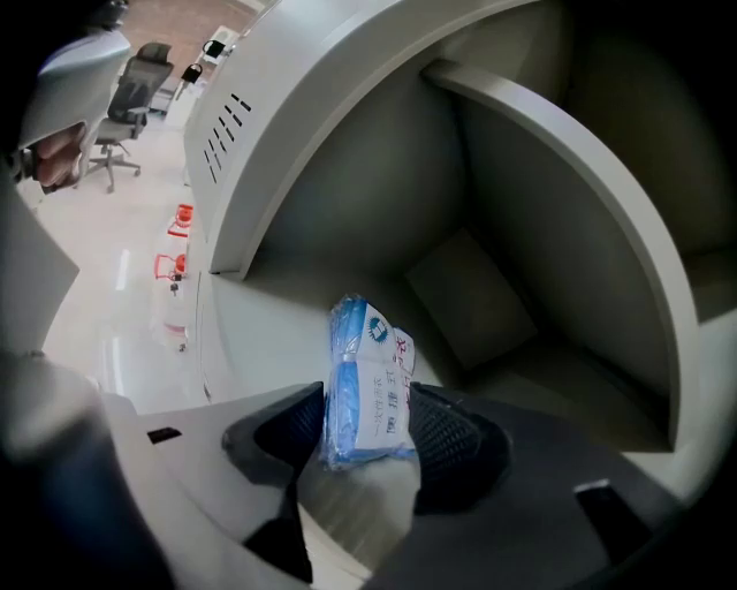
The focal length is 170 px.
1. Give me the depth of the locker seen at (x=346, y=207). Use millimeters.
151 millimeters
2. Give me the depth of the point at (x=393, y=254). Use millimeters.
293 millimeters
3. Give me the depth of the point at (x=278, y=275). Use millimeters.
143 millimeters
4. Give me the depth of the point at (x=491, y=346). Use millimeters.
334 millimeters
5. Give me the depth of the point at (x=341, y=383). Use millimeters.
96 millimeters
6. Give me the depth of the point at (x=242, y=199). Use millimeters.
72 millimeters
